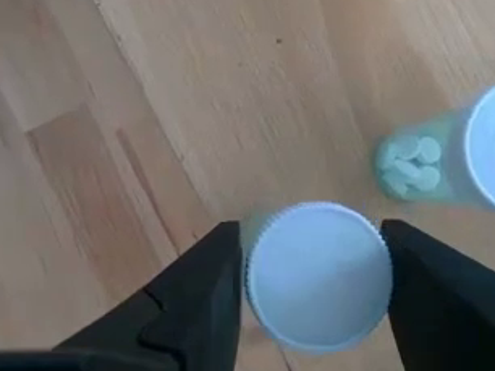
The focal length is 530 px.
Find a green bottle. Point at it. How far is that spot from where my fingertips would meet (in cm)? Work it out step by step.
Where the fingertips would meet: at (320, 240), depth ~ 10.9 cm
Green bottle: at (319, 277), depth ~ 9.2 cm
Forward = object depth - fingertip depth = 9.2 - 10.9 = -1.7 cm
Right of the fingertips ~ -0.2 cm
Down from the fingertips ~ 0.4 cm
Total distance = sqrt(forward**2 + right**2 + down**2) = sqrt((-1.7)**2 + (-0.2)**2 + 0.4**2) = 1.8 cm
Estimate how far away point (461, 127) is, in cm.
9.8
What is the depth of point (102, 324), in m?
0.064
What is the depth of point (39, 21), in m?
0.292
